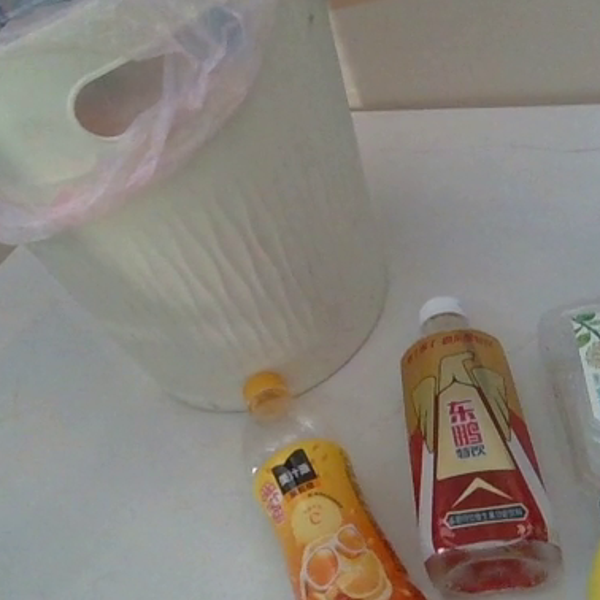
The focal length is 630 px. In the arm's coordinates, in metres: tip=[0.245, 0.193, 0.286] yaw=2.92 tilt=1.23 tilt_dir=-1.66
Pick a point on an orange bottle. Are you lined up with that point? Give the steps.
Orange bottle: at (338, 567)
Going straight down, the gripper lands: below the picture
Offset right in the picture ~ -0.044 m
Offset up in the picture ~ 0.086 m
Picture right, in the arm's axes = (cos(yaw), sin(yaw)) = (cos(2.92), sin(2.92)) = (-0.976, 0.220)
Picture up, in the arm's axes = (-sin(yaw), cos(yaw)) = (-0.220, -0.976)
Move = offset right * picture right + offset up * picture up = -0.044 * (-0.976, 0.220) + 0.086 * (-0.220, -0.976) = (0.024, -0.094) m
Target = tip + move = (0.245, 0.193) + (0.024, -0.094) = (0.269, 0.099) m
Distance to move = sqrt(0.024**2 + (-0.094)**2) = 0.097 m
Lined up (within 0.02 m)? 0.097 >= 0.02, so no
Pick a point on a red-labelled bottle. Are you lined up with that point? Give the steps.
Red-labelled bottle: at (473, 456)
Going straight down, the gripper lands: below the picture
Offset right in the picture ~ 0.032 m
Offset up in the picture ~ 0.132 m
Picture right, in the arm's axes = (cos(yaw), sin(yaw)) = (cos(2.92), sin(2.92)) = (-0.976, 0.220)
Picture up, in the arm's axes = (-sin(yaw), cos(yaw)) = (-0.220, -0.976)
Move = offset right * picture right + offset up * picture up = 0.032 * (-0.976, 0.220) + 0.132 * (-0.220, -0.976) = (-0.060, -0.122) m
Target = tip + move = (0.245, 0.193) + (-0.060, -0.122) = (0.185, 0.071) m
Distance to move = sqrt((-0.060)**2 + (-0.122)**2) = 0.136 m
Lined up (within 0.02 m)? 0.136 >= 0.02, so no
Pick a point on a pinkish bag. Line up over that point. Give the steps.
Pinkish bag: at (164, 108)
Going straight down, the gripper lands: below the picture
Offset right in the picture ~ -0.062 m
Offset up in the picture ~ 0.219 m
Picture right, in the arm's axes = (cos(yaw), sin(yaw)) = (cos(2.92), sin(2.92)) = (-0.976, 0.220)
Picture up, in the arm's axes = (-sin(yaw), cos(yaw)) = (-0.220, -0.976)
Move = offset right * picture right + offset up * picture up = -0.062 * (-0.976, 0.220) + 0.219 * (-0.220, -0.976) = (0.012, -0.227) m
Target = tip + move = (0.245, 0.193) + (0.012, -0.227) = (0.257, -0.034) m
Distance to move = sqrt(0.012**2 + (-0.227)**2) = 0.227 m
Lined up already (within 0.02 m)? 0.227 >= 0.02, so no
